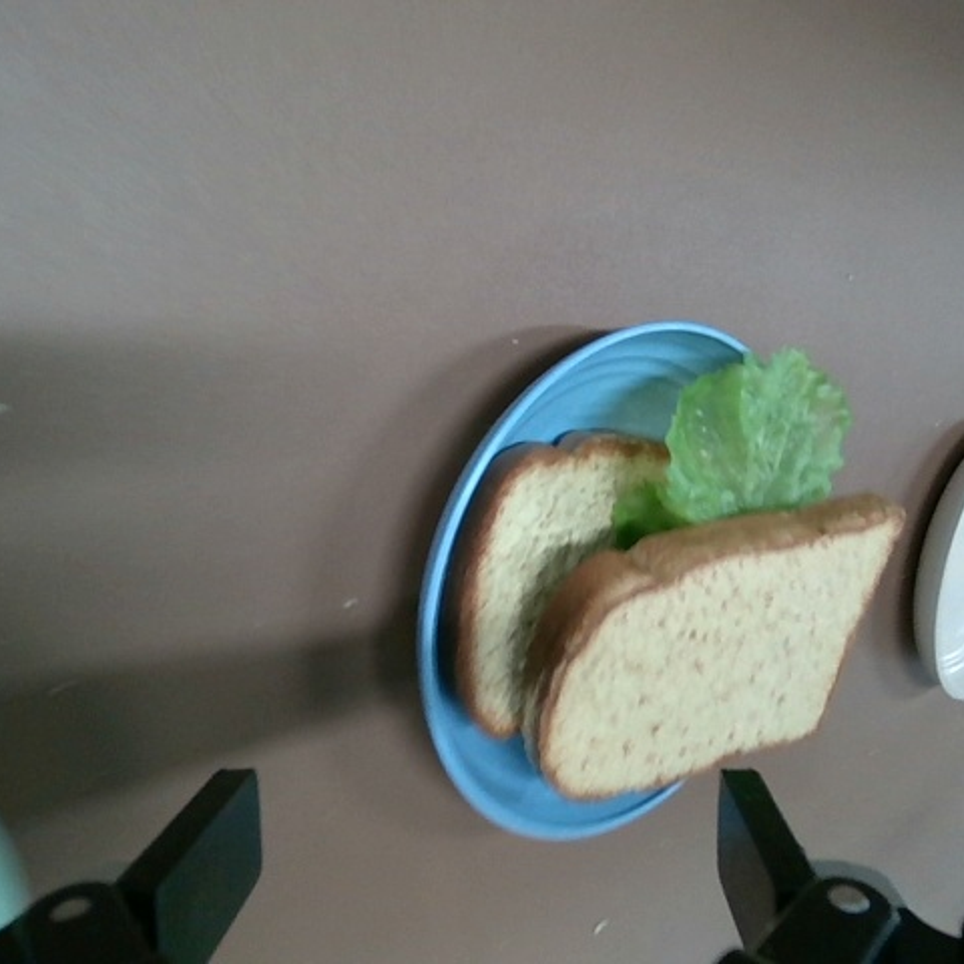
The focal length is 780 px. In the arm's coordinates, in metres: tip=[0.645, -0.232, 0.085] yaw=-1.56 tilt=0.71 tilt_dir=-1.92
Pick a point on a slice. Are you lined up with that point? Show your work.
Slice: pixel (687, 651)
Going straight down, the gripper lands at: (308, 622)
Gap right in the picture ≈ 0.108 m
Gap up in the picture ≈ -0.027 m
Picture right, in the arm's axes = (cos(yaw), sin(yaw)) = (cos(-1.56), sin(-1.56)) = (0.011, -1.000)
Picture up, in the arm's axes = (-sin(yaw), cos(yaw)) = (1.000, 0.011)
Move = gap right × picture right + gap up × picture up = 0.108 × (0.011, -1.000) + (-0.027) × (1.000, 0.011) = (-0.026, -0.108) m
Goal = tip + move = (0.645, -0.232) + (-0.026, -0.108) = (0.619, -0.340) m
Distance to move = √((-0.026)² + (-0.108)²) = 0.111 m
Lined up (within 0.02 m)? 0.111 ≥ 0.02, so no
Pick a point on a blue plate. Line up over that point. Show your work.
Blue plate: pixel (621, 382)
Going straight down, the gripper lands at: (308, 622)
Gap right in the picture ≈ 0.116 m
Gap up in the picture ≈ 0.060 m
Picture right, in the arm's axes = (cos(yaw), sin(yaw)) = (cos(-1.56), sin(-1.56)) = (0.011, -1.000)
Picture up, in the arm's axes = (-sin(yaw), cos(yaw)) = (1.000, 0.011)
Move = gap right × picture right + gap up × picture up = 0.116 × (0.011, -1.000) + 0.060 × (1.000, 0.011) = (0.061, -0.115) m
Goal = tip + move = (0.645, -0.232) + (0.061, -0.115) = (0.706, -0.347) m
Distance to move = √(0.061² + (-0.115)²) = 0.130 m
Lined up already (within 0.02 m)? 0.130 ≥ 0.02, so no
